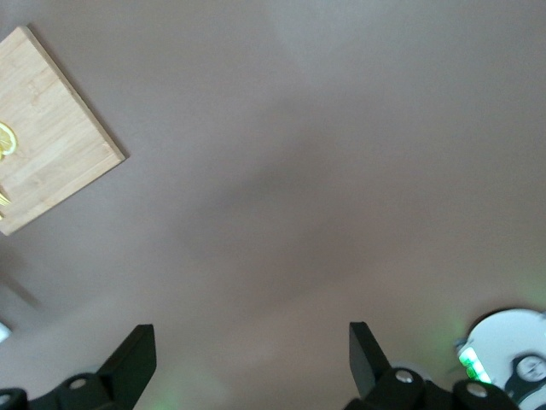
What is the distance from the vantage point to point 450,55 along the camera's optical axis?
444 millimetres

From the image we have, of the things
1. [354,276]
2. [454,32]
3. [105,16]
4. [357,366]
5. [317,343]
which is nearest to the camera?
[357,366]

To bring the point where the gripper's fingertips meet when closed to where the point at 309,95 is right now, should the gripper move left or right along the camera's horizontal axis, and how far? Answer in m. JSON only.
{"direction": "right", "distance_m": 0.061}

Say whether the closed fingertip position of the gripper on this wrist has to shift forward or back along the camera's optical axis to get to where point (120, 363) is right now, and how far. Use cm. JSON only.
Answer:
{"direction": "back", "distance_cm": 4.8}

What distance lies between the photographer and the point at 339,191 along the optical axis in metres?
0.543

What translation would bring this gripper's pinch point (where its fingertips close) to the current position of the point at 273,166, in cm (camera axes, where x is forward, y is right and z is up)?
(37.7, 0.8, 12.4)

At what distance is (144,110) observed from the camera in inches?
20.85

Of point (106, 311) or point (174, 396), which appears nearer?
point (106, 311)

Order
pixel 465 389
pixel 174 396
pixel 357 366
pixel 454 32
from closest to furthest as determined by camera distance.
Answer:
pixel 465 389, pixel 357 366, pixel 454 32, pixel 174 396

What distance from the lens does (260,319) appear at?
679mm

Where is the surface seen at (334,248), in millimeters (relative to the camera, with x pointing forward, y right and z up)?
(587, 106, -74)

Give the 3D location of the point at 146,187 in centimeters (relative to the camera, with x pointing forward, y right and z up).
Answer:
(58.5, -22.9, 3.3)

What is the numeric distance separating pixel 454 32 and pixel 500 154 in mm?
190

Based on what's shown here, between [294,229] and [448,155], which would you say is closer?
[448,155]

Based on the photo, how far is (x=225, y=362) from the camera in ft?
2.454

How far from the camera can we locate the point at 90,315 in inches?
29.16

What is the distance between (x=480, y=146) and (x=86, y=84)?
61.8 cm

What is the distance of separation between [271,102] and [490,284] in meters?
0.491

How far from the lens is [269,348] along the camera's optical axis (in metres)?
0.710

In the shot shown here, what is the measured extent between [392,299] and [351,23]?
1.543ft

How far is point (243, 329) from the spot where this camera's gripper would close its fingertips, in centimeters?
57.2

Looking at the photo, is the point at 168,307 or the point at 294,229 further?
the point at 168,307

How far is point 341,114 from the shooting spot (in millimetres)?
493

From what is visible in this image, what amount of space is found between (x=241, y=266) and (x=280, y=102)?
12.21 inches

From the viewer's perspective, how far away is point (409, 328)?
640mm

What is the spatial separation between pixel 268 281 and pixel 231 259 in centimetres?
8.3

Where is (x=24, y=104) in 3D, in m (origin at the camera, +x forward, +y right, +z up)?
(0.537, -0.412, 0.167)
